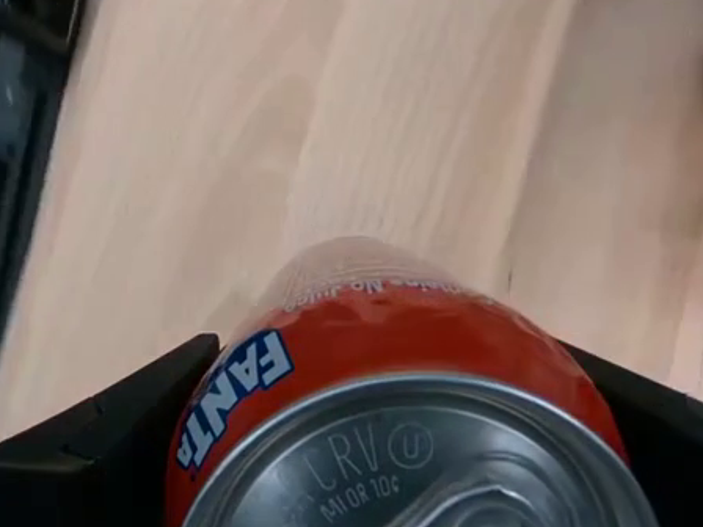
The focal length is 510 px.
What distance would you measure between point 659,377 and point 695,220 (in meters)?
0.080

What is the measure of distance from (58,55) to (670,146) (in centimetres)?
31.0

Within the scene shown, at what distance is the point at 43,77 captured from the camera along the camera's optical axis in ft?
0.822

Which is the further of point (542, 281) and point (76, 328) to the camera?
point (542, 281)

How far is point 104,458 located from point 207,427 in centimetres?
1.2

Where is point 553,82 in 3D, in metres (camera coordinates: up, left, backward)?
(0.091, -0.101, -0.260)

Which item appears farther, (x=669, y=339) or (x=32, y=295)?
(x=669, y=339)

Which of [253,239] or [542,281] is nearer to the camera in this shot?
[253,239]

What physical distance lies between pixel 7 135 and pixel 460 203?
228mm

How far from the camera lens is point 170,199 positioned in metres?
0.217

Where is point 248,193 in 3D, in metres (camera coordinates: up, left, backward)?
(0.030, 0.044, -0.217)

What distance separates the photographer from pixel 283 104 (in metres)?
0.218

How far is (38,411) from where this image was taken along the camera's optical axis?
21.3 centimetres

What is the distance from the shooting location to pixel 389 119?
0.714ft

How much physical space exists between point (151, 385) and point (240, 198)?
147 mm

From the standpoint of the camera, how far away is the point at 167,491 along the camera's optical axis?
0.069 meters

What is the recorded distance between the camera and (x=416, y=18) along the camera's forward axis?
0.218 metres

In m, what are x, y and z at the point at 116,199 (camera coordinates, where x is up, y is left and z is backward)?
(0.028, 0.102, -0.217)

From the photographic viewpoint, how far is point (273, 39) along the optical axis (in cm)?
21.9

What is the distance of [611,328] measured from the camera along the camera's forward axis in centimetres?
25.8
